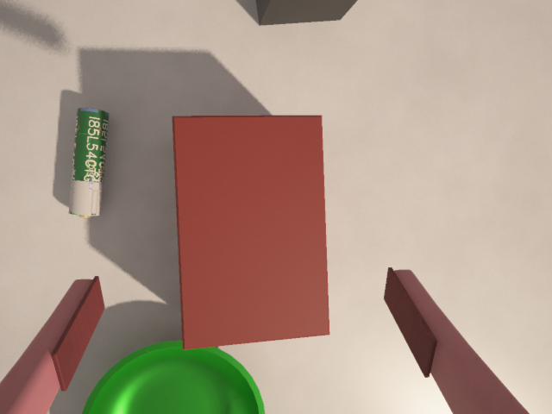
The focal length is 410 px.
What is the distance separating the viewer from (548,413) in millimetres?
262

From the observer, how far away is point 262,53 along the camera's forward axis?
0.715 feet

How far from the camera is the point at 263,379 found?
221mm

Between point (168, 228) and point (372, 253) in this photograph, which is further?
point (372, 253)

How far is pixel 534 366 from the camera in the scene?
0.259 metres

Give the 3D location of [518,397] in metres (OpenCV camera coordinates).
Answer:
(0.147, 0.115, 0.257)

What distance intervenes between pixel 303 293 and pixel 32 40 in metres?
0.175

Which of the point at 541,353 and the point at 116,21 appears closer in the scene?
the point at 116,21

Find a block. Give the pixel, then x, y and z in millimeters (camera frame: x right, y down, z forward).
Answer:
(250, 228), at (-10, 9, 167)

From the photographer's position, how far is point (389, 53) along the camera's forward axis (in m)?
0.234

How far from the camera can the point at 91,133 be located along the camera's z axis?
0.611 ft

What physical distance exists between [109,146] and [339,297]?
146mm

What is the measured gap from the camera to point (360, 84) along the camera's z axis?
0.756ft

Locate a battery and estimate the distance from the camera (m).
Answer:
[89,162], 0.186 m

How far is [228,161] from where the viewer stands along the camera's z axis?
164mm

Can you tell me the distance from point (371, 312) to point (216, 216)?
0.119 metres

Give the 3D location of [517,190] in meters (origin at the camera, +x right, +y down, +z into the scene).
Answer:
(0.144, -0.010, 0.254)

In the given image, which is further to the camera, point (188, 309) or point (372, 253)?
point (372, 253)

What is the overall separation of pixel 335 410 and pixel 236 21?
0.218 metres
